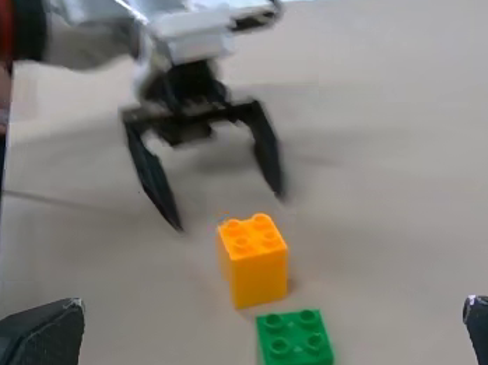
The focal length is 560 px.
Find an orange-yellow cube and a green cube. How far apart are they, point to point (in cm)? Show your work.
Orange-yellow cube: pixel (252, 251), depth ≈ 28.8 cm
Green cube: pixel (295, 360), depth ≈ 23.0 cm
Offset in the image plane ≈ 4.8 cm
Depth offset = 28.8 − 23.0 = 5.8 cm
Distance = √(offset in the image plane² + depth offset²) = √(4.8² + 5.8²) = 7.5 cm
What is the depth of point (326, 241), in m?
0.345
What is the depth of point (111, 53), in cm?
37.6
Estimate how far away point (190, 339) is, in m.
0.290
